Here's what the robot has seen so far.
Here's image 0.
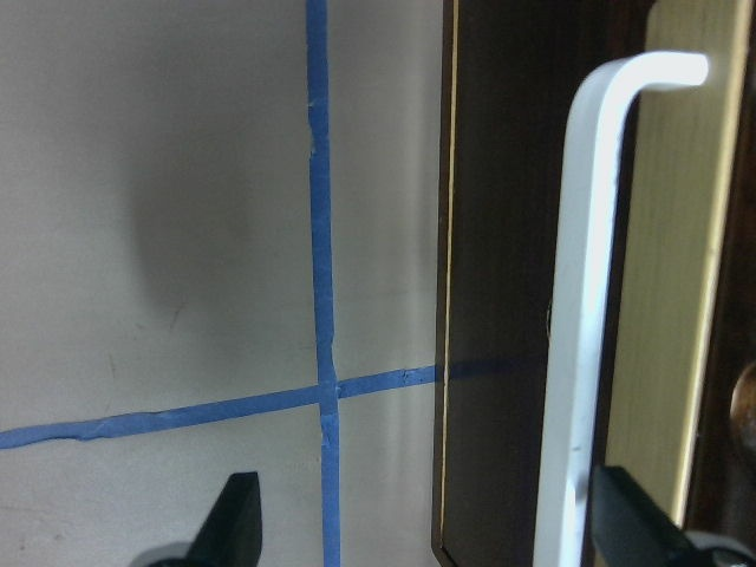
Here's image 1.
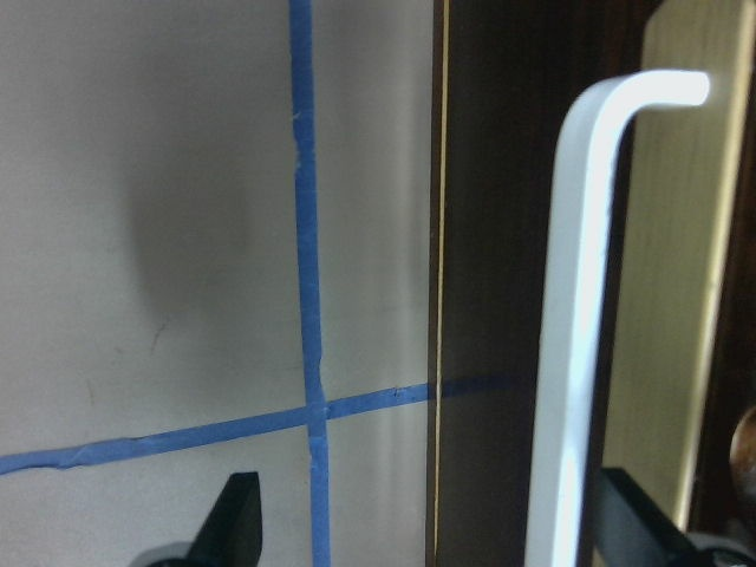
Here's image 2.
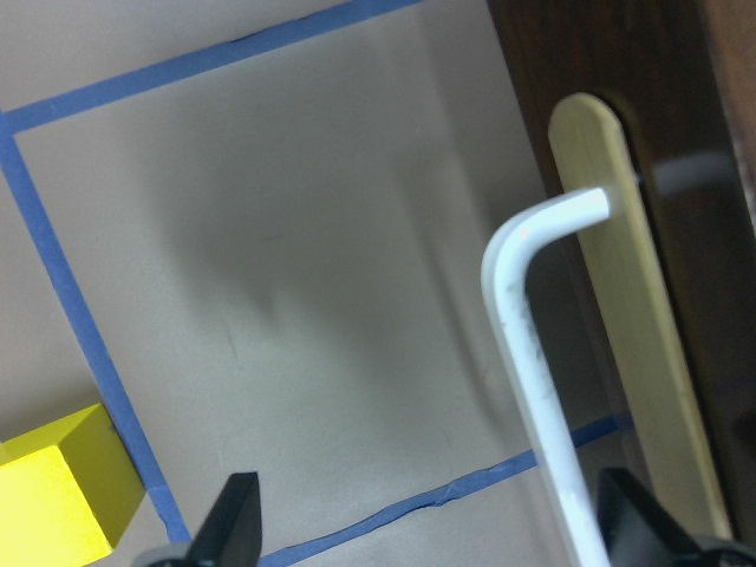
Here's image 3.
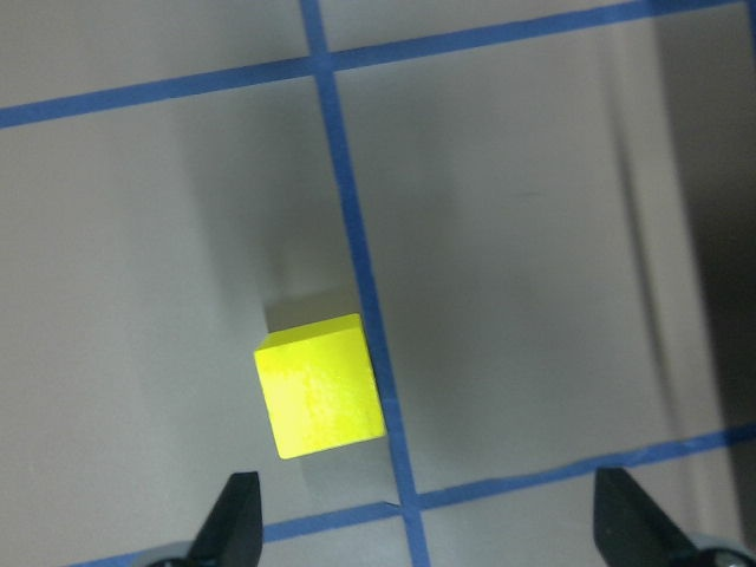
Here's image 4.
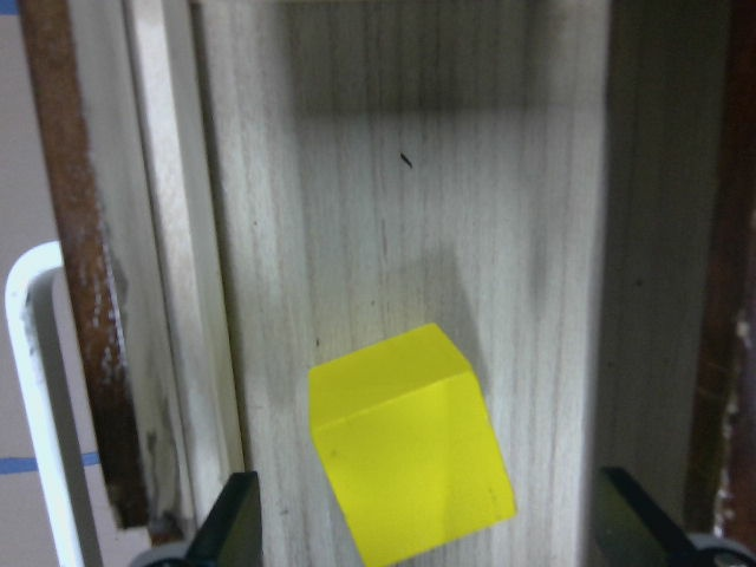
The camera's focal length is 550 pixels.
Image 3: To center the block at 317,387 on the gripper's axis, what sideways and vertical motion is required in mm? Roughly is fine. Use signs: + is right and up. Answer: -41, +2
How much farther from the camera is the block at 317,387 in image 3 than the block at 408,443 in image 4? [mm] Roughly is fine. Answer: 91
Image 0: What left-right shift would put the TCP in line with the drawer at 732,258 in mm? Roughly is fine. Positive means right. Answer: +73
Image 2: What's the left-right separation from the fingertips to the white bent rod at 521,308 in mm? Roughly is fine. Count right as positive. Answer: +25
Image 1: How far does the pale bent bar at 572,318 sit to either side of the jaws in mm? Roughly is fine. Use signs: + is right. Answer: +34
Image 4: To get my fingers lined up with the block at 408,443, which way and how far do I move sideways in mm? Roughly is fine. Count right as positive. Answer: -5
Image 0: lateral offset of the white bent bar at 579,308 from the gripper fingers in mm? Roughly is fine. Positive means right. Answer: +39
